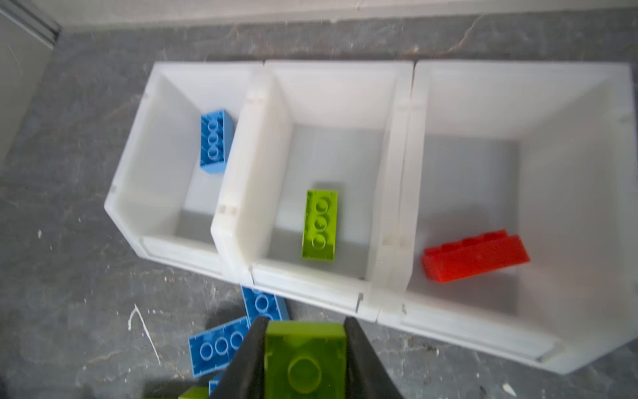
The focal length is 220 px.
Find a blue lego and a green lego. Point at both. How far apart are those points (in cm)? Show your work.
Blue lego: pixel (216, 121), depth ≈ 25.6 cm
Green lego: pixel (304, 346), depth ≈ 7.2 cm
Gap in the image plane ≈ 16.4 cm
Depth gap = 25.6 - 7.2 = 18.4 cm
Total distance = sqrt(gap in the image plane^2 + depth gap^2) = sqrt(16.4^2 + 18.4^2) = 24.6 cm
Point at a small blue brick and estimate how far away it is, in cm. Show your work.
Location: (262, 304)
Edges: (245, 306), (284, 301)
Size in pixels = sqrt((284 - 245)^2 + (306 - 301)^2) = 39 px
Real size ≈ 3.6 cm
Distance from the camera = focal length * real size / size in pixels = 220 * 3.6 / 39 = 20.3 cm
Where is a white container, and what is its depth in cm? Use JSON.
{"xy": [521, 144], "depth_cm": 20.0}
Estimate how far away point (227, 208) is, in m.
0.168
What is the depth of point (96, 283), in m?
0.277
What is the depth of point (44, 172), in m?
0.345
